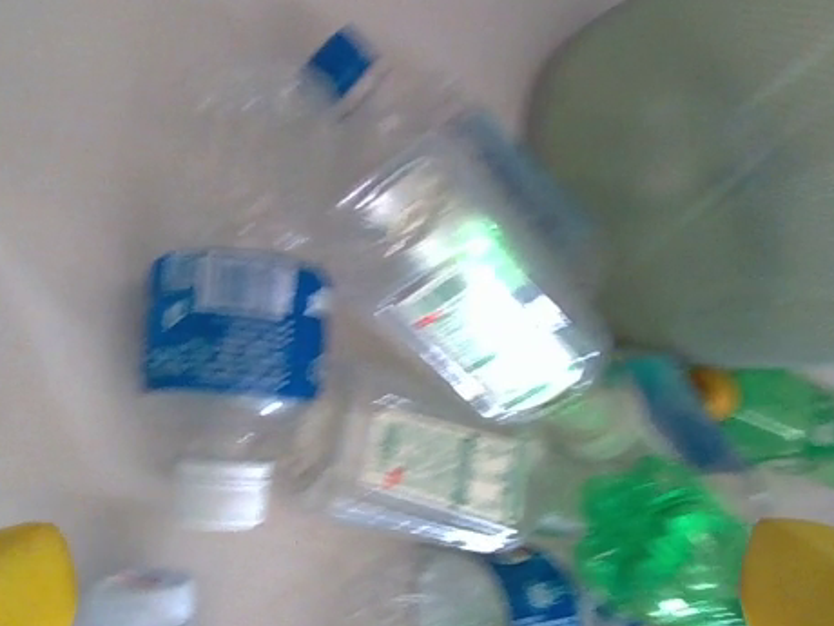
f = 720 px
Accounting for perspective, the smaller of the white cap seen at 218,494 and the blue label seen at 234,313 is the white cap.
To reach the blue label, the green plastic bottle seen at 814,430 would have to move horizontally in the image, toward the left.
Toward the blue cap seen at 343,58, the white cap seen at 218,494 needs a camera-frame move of 4 cm right, 16 cm up and 5 cm forward.
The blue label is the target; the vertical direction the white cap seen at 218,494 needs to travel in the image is up.
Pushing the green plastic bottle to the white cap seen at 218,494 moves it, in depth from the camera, closer
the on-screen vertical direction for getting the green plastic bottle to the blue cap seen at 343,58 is up
